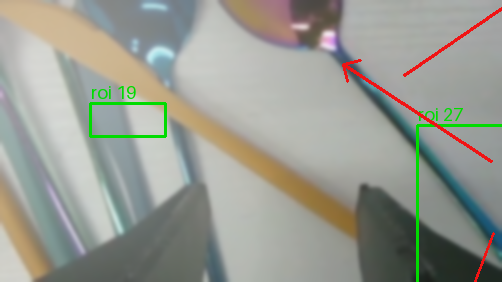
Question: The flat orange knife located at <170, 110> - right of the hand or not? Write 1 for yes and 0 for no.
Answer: 0

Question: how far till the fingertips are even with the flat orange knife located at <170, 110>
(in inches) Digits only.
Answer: 2.1

